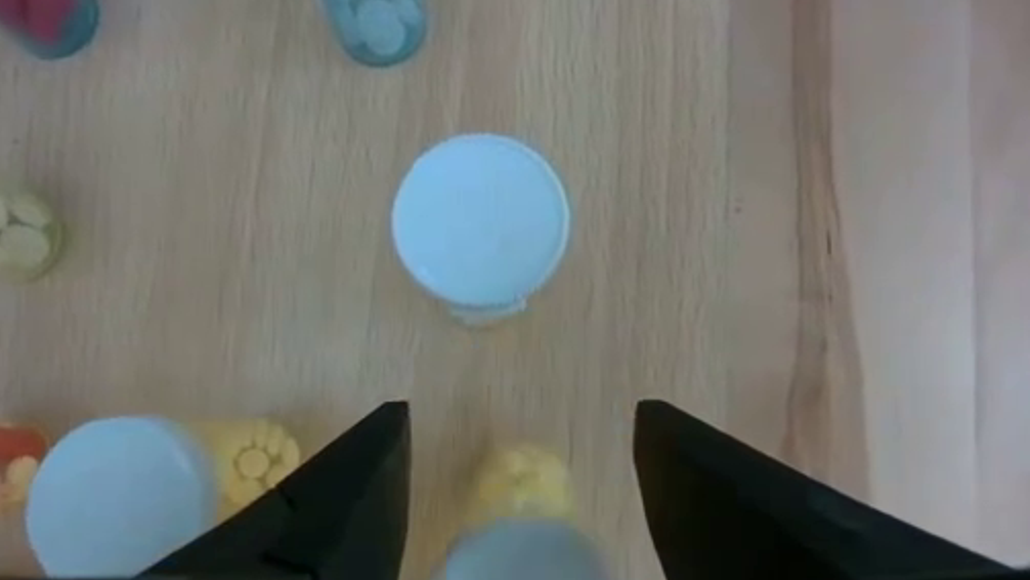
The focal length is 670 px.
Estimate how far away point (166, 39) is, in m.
0.17
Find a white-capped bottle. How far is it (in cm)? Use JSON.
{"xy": [480, 220], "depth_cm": 9.7}
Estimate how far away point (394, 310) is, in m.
0.16
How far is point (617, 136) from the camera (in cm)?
16.1
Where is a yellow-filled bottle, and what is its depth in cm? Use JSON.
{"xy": [521, 572], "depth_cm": 9.2}
